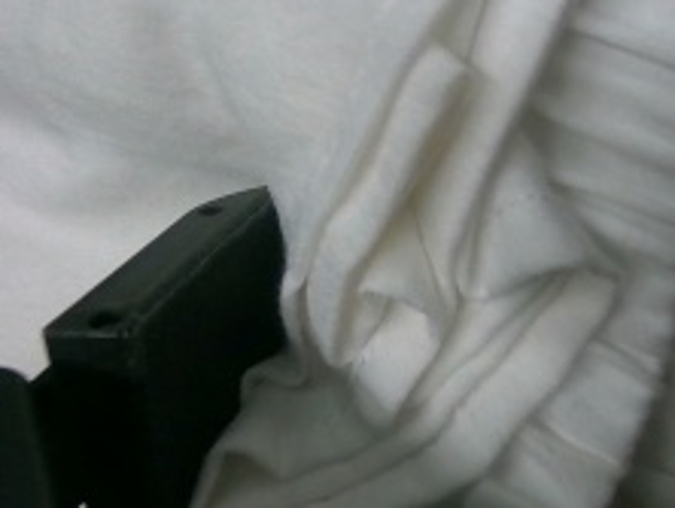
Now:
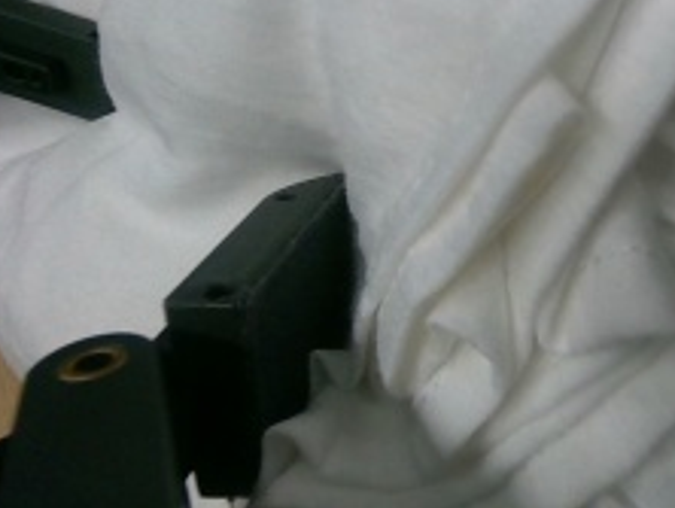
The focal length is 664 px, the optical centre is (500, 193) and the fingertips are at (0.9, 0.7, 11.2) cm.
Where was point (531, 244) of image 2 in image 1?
[438, 207]
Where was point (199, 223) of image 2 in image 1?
[95, 228]
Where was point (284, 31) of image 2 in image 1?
[164, 27]
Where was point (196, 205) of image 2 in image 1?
[90, 210]
